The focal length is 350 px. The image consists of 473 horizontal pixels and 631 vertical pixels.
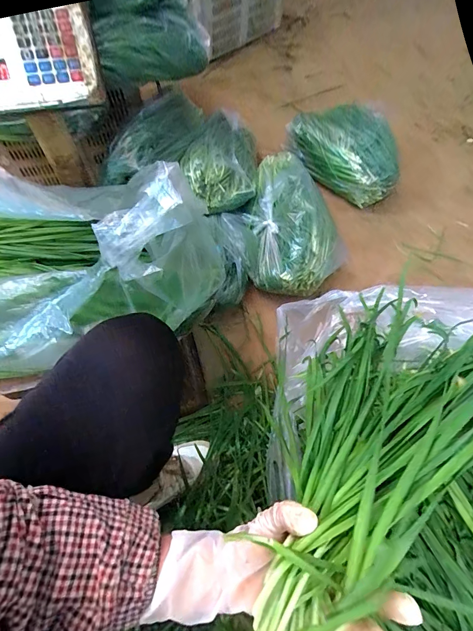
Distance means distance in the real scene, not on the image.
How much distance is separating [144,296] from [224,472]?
442 millimetres

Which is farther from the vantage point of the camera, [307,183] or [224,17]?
[224,17]

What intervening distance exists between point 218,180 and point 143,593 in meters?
0.958

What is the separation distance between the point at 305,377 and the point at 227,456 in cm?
27.8

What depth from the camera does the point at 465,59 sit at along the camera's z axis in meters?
1.530

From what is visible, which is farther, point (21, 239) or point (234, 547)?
point (21, 239)

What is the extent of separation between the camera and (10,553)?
0.232 meters

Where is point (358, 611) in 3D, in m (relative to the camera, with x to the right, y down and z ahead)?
(0.081, 0.197, 0.231)

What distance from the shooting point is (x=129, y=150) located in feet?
3.460

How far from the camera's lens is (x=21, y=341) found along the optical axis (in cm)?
42.4

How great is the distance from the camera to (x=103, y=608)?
25.4 cm

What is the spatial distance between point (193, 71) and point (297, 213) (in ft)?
2.336

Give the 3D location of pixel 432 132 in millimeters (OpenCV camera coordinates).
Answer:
(794, -741, 1404)

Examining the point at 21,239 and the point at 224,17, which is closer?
the point at 21,239

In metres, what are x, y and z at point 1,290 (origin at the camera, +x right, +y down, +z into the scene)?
(-0.285, -0.030, 0.420)

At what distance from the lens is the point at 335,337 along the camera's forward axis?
586mm

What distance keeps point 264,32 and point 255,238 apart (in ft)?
6.453

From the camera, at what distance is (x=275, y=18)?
2.123 meters

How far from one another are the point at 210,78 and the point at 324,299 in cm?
213.7

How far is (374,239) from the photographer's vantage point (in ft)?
3.588

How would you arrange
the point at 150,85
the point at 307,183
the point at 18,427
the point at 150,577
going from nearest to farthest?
1. the point at 150,577
2. the point at 18,427
3. the point at 307,183
4. the point at 150,85

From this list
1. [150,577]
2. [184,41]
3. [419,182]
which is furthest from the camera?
[419,182]

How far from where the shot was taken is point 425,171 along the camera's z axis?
1.477 meters
